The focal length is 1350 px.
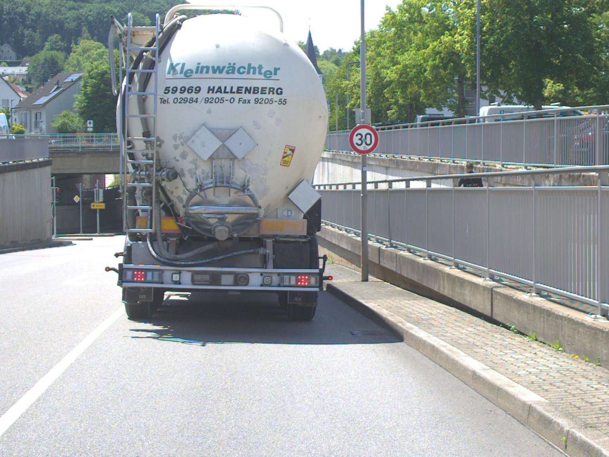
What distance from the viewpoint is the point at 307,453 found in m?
8.27

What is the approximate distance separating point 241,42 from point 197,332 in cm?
350

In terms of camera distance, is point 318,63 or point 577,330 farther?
point 318,63

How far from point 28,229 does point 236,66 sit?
1876 inches

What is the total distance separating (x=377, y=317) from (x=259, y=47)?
16.9 ft

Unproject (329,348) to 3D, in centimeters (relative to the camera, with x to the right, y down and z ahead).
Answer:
(27, 129, 1460)

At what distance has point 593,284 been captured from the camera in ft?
39.6

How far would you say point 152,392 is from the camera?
35.5 feet

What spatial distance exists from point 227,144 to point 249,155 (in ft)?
0.92

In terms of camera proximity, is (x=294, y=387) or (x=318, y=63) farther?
(x=318, y=63)

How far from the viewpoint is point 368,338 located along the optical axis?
16.0 metres

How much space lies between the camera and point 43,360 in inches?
506

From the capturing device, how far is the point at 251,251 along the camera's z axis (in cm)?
1590

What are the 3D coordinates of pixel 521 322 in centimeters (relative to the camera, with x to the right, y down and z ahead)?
(229, 98, 1430)

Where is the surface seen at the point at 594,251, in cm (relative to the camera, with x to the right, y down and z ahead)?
(258, 20, 1204)

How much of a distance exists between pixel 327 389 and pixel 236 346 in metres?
3.79

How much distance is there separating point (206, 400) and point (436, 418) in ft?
6.15

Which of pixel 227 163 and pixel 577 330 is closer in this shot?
pixel 577 330

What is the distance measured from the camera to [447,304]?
19.6 metres

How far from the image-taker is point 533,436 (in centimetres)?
889

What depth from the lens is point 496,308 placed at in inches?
608

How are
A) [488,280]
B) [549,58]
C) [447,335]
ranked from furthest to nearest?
[549,58] → [488,280] → [447,335]

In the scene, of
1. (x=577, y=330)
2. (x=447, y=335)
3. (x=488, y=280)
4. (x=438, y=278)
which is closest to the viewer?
(x=577, y=330)
